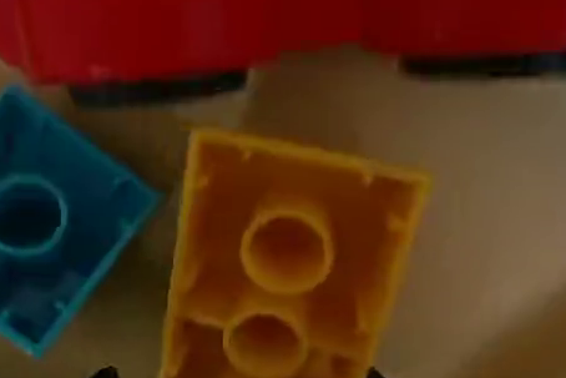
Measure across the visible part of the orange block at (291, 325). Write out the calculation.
Physical size ≈ 3.2 cm
Opposite edges: (170, 300), (377, 344)
Size in pixels = √((377 − 170)² + (344 − 300)²) = 212 px
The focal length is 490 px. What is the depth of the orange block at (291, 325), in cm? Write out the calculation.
Distance = focal length × physical size ÷ size in pixels = 490 × 3.2 ÷ 212 = 7.4 cm
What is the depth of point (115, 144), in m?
0.093
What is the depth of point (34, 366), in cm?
11.6
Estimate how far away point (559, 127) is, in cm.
7.7
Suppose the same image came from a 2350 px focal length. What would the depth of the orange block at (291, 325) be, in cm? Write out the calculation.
Distance = focal length × physical size ÷ size in pixels = 2350 × 3.2 ÷ 212 = 35.5 cm
